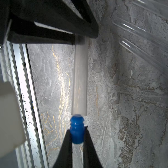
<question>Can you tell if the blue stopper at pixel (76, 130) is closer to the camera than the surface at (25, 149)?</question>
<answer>Yes.</answer>
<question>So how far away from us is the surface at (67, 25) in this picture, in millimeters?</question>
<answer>71 mm.</answer>
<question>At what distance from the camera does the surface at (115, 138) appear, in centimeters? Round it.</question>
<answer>22 cm.</answer>
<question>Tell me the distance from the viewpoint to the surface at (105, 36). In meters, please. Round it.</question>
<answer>0.22 m.</answer>
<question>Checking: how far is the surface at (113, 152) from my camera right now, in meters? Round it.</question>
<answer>0.22 m.</answer>
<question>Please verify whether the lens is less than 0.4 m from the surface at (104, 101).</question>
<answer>Yes.</answer>
